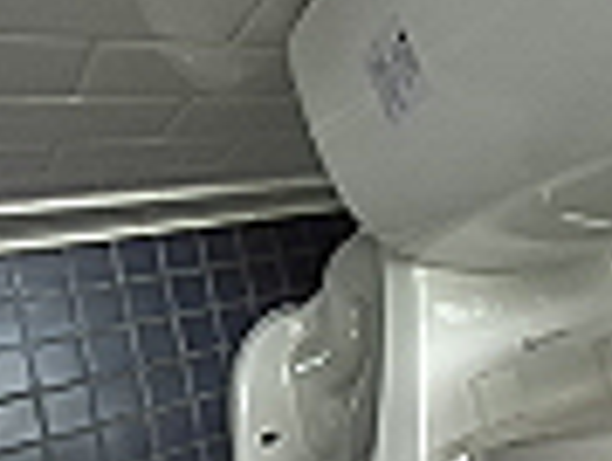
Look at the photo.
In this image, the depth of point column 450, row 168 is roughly 31.2 cm.
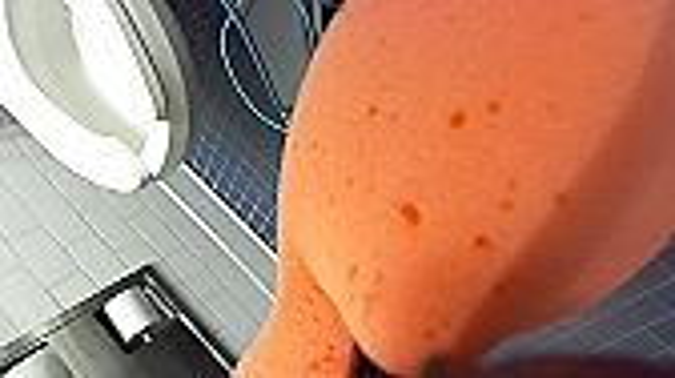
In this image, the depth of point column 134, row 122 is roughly 66.0 cm.
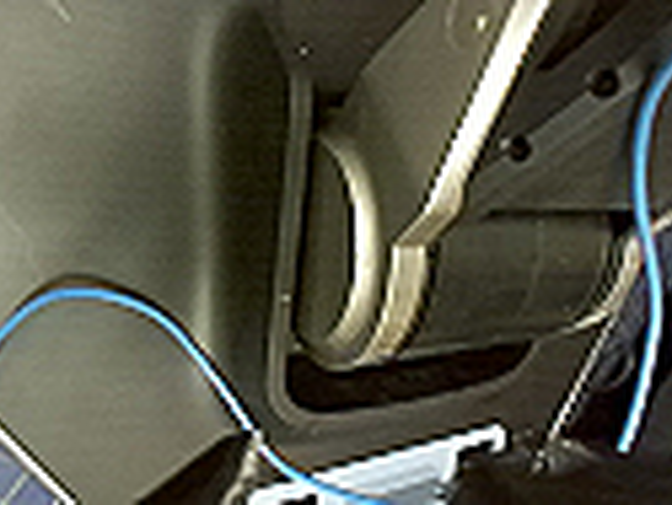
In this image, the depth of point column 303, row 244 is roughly 23.7 cm.
